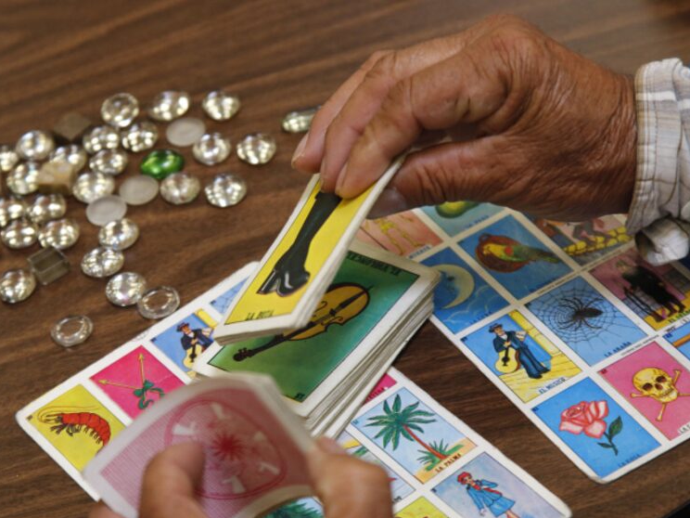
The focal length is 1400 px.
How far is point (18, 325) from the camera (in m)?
0.571
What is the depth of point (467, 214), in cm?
58.3
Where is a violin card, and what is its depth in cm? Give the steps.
Position in the image: (330, 330)
Endpoints: (202, 374), (425, 268)
Size in pixels = sqrt((425 - 202)^2 + (374 - 268)^2) = 247 px
True size ≈ 9.3 cm
Distance from the camera = focal length * true size / size in pixels = 1400 * 9.3 / 247 = 52.7 cm
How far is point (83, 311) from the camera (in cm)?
57.1
